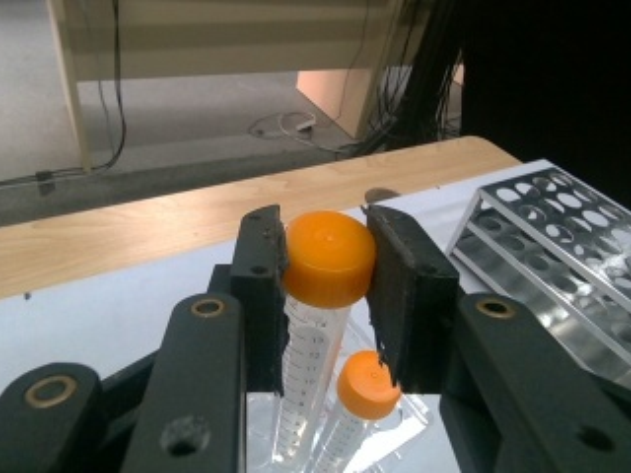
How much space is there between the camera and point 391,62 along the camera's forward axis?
68.18 inches

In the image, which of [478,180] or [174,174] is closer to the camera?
[478,180]

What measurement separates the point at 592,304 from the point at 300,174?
29.6cm

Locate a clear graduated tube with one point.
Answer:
[310,367]

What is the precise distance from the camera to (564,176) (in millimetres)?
385

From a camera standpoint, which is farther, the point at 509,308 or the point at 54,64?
the point at 54,64

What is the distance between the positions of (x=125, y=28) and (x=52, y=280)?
114.2 centimetres

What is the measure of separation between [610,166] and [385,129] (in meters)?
0.78

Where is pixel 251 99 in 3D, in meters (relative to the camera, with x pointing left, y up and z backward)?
(0.322, 0.681, -2.109)

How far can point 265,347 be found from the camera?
8.1 centimetres

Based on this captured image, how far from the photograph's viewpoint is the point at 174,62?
1338 mm

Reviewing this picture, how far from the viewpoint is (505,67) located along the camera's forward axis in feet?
4.16

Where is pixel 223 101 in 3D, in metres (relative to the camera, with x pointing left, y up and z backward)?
(0.447, 0.654, -2.044)

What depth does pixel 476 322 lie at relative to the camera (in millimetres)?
71

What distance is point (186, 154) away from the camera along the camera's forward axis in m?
1.63

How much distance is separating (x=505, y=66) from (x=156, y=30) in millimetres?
1025

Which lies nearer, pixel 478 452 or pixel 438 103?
pixel 478 452

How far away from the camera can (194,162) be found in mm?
1606
